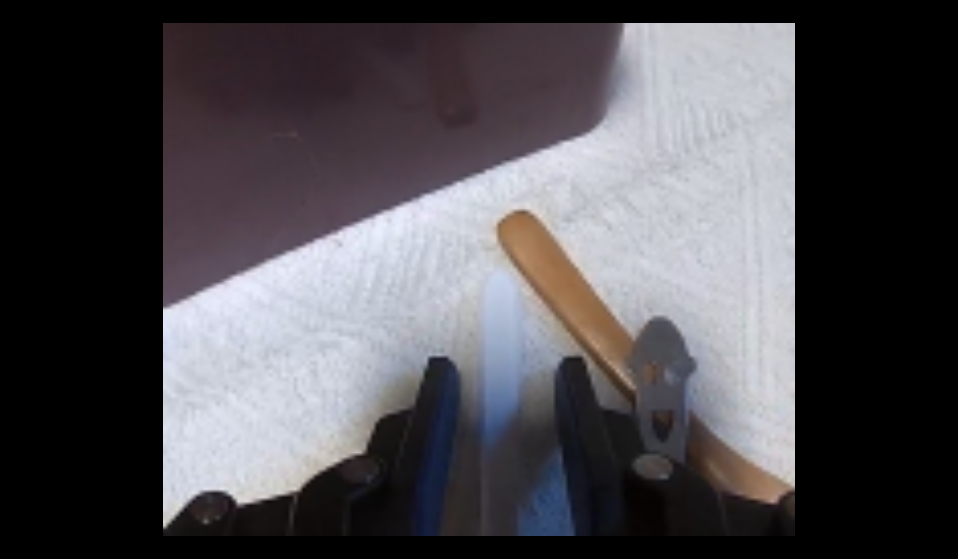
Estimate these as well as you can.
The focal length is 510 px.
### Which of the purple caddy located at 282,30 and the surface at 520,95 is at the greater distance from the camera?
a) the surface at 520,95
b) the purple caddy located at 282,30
a

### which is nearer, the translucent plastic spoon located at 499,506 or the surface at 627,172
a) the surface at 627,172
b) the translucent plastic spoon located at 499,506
b

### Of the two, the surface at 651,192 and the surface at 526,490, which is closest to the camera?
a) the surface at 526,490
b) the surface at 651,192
a

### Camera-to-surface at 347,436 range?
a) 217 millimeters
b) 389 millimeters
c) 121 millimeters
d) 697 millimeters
c

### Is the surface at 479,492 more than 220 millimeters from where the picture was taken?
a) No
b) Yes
a

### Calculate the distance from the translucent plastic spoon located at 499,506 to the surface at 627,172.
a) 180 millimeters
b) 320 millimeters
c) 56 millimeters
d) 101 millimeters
d

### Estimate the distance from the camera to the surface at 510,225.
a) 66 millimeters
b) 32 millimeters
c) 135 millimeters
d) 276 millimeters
c

